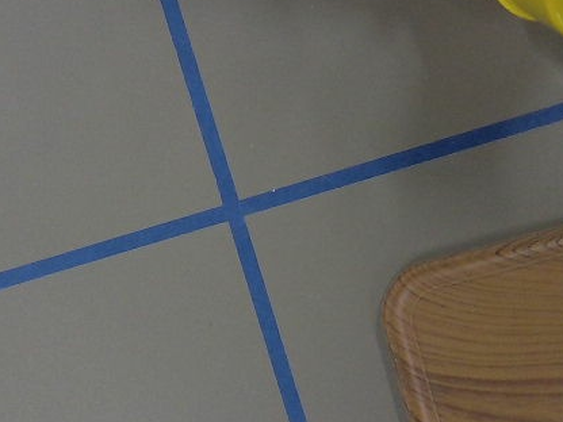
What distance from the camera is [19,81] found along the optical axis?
1.207ft

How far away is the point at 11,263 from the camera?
37.0 centimetres

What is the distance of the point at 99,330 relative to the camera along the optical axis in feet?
1.23

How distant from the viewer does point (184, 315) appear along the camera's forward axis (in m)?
0.38

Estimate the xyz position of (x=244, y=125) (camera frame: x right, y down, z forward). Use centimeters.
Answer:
(-2.2, -5.2, 37.6)

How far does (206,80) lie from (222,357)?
0.549 ft

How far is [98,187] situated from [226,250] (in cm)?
8.7

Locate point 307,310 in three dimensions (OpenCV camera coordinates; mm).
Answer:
(16, 60, 380)

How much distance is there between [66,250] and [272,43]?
0.577 ft

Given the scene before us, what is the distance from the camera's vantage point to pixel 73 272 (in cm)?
37.3

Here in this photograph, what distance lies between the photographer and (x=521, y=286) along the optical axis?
371 mm

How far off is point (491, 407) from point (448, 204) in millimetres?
119

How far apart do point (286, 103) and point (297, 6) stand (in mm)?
59

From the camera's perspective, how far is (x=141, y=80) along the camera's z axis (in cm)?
37.2

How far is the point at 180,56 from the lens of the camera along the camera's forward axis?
37.3cm

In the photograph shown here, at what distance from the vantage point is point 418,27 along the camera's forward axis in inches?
14.99

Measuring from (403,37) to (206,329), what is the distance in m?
0.21

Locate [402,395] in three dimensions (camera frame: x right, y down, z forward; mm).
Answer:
(71, 109, 378)
